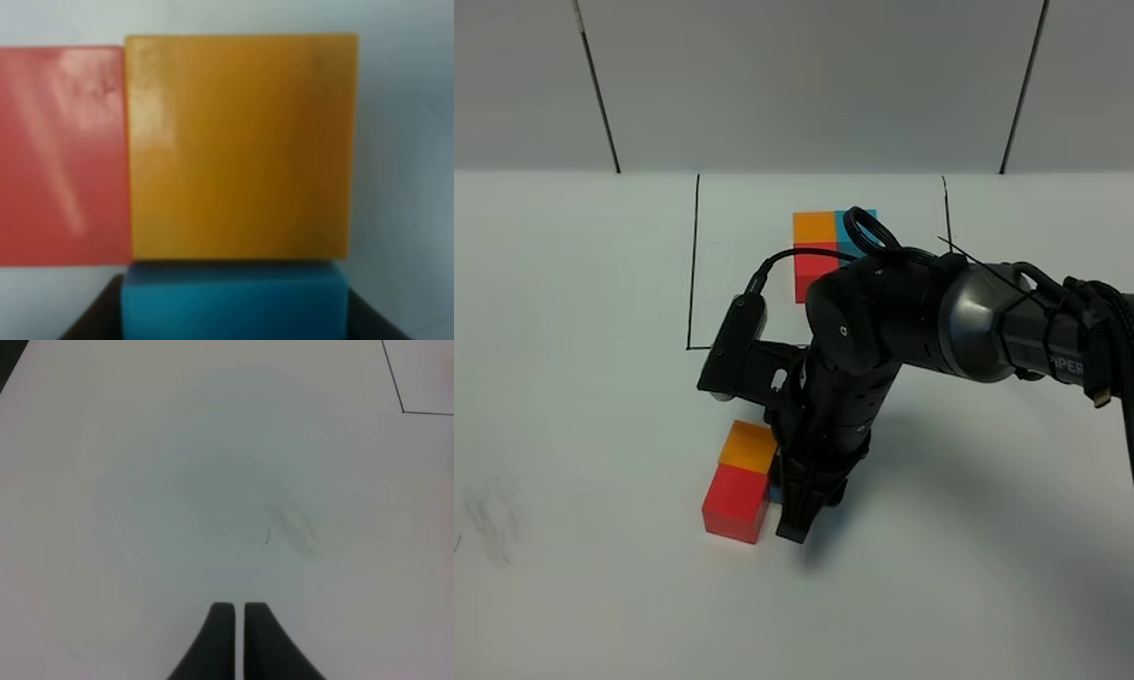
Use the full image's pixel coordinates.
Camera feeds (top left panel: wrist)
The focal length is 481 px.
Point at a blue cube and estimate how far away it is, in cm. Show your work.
Position in the image: (234, 313)
Edge pixels: (121, 313), (346, 313)
Apparent size = 346 - 121 = 225 px
True size ≈ 4.4 cm
Depth = focal length · true size / apparent size = 481 · 4.4 / 225 = 9.4 cm
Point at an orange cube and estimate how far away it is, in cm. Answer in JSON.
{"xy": [240, 146], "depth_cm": 9.0}
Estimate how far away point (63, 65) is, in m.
0.090
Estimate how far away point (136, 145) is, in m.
0.089
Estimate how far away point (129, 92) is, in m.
0.088
